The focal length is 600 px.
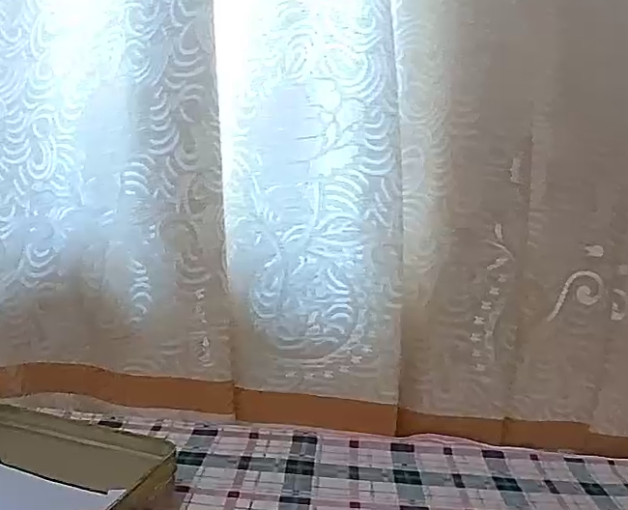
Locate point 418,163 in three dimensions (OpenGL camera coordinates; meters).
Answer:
(0.089, 0.080, -0.501)

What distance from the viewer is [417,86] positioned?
49.5 cm

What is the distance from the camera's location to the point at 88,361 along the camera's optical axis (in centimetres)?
52.2

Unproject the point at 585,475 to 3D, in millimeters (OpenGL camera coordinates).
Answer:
(245, -177, -458)

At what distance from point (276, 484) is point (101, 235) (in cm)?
27.1

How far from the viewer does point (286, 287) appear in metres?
0.501

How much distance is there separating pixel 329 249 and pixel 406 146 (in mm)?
112

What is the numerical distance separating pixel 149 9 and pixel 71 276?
0.842ft

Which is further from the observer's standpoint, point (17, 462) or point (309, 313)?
point (309, 313)

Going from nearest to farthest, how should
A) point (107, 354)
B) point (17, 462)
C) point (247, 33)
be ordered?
1. point (17, 462)
2. point (247, 33)
3. point (107, 354)

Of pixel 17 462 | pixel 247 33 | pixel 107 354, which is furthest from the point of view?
pixel 107 354

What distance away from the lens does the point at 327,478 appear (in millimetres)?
415

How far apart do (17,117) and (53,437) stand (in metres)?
0.307

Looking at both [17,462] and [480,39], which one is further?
[480,39]

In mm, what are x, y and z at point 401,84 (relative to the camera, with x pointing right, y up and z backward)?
(76, 149, -496)

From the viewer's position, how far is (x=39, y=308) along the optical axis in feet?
1.715

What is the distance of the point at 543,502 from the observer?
0.401m

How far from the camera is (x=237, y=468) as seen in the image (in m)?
0.415

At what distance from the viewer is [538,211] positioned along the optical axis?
1.613 feet

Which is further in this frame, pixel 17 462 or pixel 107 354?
pixel 107 354

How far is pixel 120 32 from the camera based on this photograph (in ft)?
1.577

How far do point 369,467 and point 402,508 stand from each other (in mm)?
67

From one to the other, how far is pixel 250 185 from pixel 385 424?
23.9 cm
